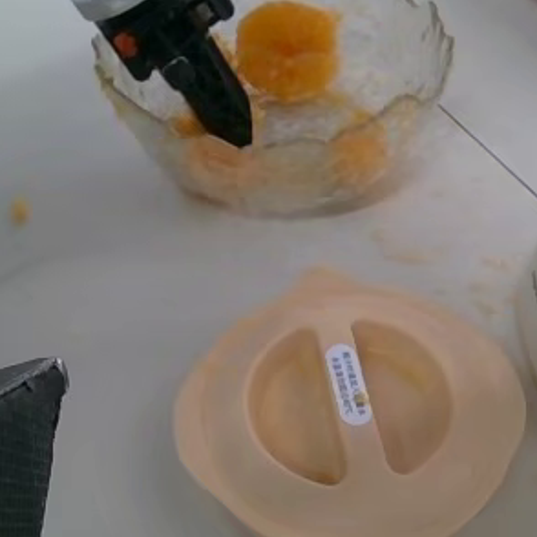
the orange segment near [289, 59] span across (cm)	6
